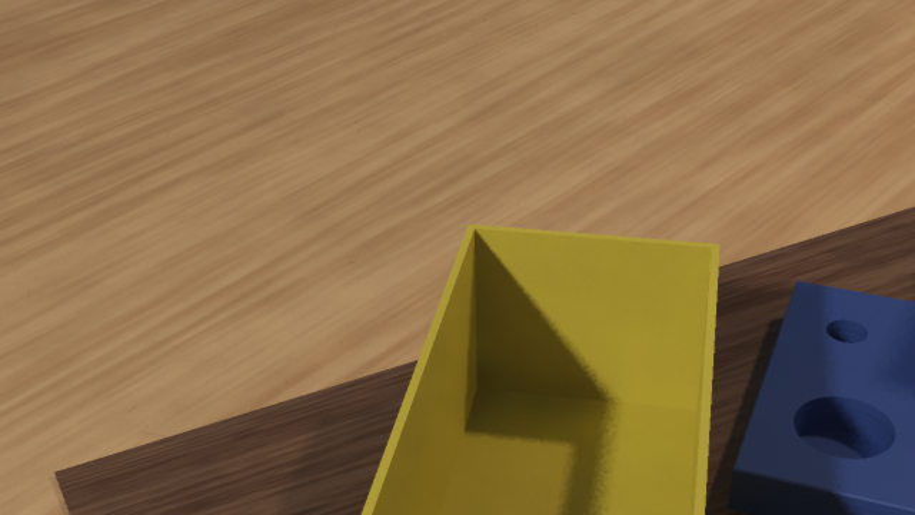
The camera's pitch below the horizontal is 32°.
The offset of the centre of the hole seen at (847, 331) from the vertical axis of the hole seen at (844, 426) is 5 cm.
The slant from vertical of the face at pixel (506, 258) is 0°.
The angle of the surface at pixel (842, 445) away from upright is 90°.
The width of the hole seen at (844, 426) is 3 cm.
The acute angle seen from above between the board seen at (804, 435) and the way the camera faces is 22°.
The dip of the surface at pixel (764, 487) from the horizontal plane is 90°.
